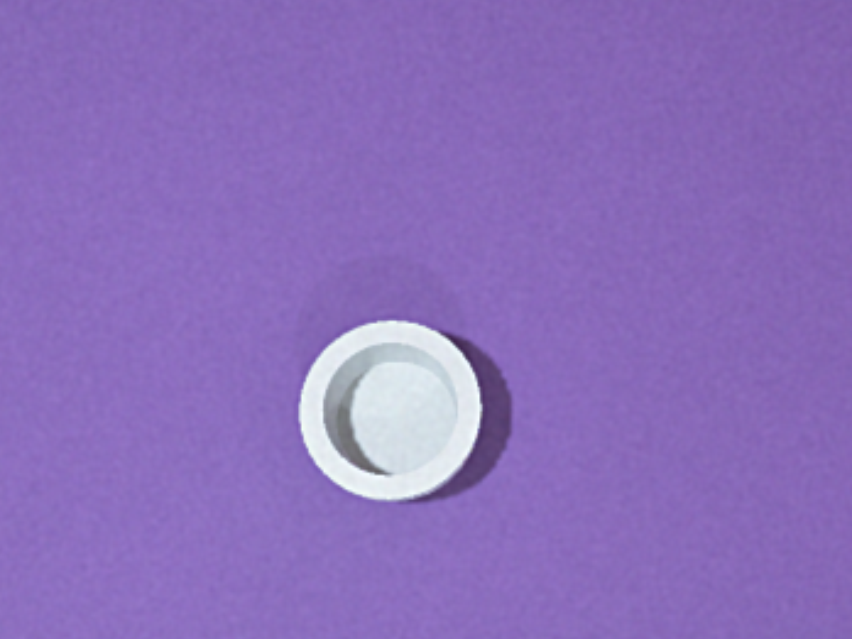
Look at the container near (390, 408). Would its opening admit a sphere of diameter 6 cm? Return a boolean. false
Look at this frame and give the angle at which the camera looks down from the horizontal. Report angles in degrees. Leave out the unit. 74
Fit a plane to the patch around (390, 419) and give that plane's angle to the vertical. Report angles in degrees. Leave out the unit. 90
